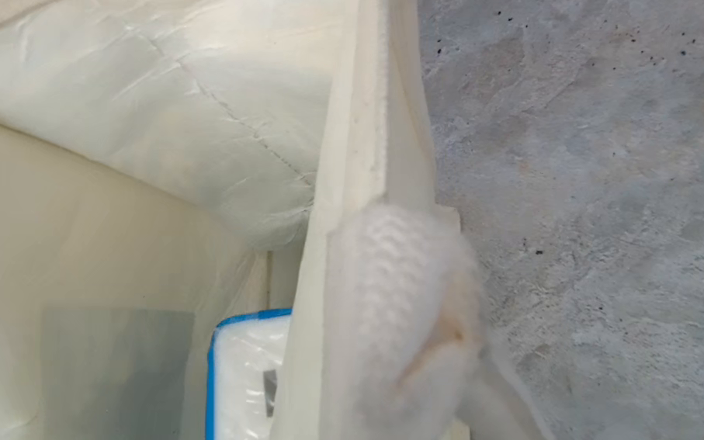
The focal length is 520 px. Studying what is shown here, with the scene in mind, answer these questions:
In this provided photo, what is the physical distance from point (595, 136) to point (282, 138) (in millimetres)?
229

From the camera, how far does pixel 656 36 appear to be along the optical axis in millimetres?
350

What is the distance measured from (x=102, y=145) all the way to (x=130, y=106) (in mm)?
30

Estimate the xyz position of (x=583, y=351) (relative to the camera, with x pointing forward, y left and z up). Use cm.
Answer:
(31.6, -13.7, -7.2)

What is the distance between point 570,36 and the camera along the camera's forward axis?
1.223ft

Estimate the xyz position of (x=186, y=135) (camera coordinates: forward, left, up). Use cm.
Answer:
(22.1, 7.1, 3.4)

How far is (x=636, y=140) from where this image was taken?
337 millimetres

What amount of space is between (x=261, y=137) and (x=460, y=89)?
217 millimetres

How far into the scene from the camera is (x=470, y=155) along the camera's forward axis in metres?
0.38

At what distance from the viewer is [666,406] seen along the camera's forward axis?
0.966 ft

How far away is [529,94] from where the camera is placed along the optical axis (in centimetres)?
37.3

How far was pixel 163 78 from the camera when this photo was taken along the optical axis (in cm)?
18.6

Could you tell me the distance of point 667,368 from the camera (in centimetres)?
29.9

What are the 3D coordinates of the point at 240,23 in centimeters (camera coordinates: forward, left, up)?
(15.7, 3.5, 5.7)

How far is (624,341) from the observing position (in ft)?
1.02
